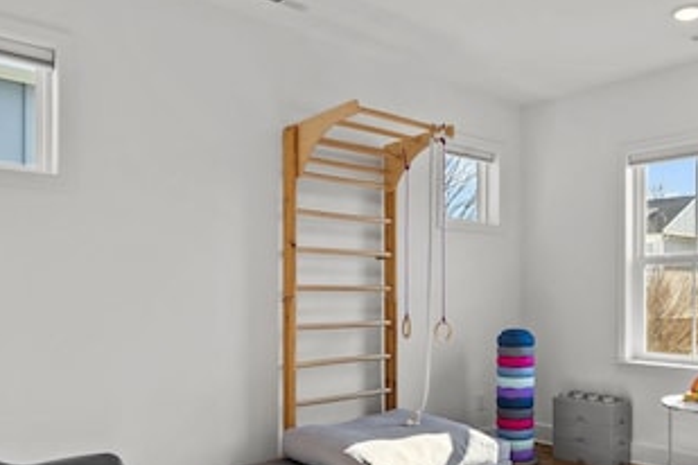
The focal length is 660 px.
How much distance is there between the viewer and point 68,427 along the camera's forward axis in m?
3.19

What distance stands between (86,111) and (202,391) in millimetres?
1417

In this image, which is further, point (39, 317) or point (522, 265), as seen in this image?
point (522, 265)

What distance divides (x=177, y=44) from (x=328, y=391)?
2.01m

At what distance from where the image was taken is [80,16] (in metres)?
3.45

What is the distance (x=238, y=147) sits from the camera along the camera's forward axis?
3797 mm

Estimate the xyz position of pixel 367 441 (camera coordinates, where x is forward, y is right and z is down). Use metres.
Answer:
(3.18, 0.09, 1.03)

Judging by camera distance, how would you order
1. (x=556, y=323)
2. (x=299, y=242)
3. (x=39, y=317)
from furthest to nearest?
(x=556, y=323)
(x=299, y=242)
(x=39, y=317)

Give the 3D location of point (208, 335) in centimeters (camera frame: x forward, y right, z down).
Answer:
(359, -70, 55)

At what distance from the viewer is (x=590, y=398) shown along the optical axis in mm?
4265

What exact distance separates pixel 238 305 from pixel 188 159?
0.78 metres

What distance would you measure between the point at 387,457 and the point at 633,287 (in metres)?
2.34

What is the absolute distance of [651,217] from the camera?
437 cm

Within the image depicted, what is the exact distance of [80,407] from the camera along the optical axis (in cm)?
323

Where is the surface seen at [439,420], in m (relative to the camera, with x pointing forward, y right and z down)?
(3.67, 0.52, 1.09)

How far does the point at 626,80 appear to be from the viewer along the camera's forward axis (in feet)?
14.8

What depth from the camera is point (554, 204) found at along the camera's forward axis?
494 centimetres

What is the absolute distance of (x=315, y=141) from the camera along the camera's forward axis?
3.75 metres

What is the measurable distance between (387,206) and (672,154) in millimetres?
1918

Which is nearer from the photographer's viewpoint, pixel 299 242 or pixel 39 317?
pixel 39 317

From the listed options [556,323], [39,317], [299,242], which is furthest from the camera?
[556,323]

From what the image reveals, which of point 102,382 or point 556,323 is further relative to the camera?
point 556,323

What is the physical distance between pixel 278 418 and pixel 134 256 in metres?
1.15
